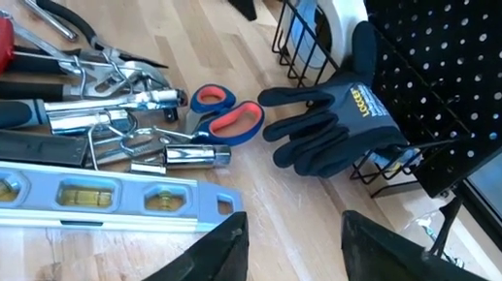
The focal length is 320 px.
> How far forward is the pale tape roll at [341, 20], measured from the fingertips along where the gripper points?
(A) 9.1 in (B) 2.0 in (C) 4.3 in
A
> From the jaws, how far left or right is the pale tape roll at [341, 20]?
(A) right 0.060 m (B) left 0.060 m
A
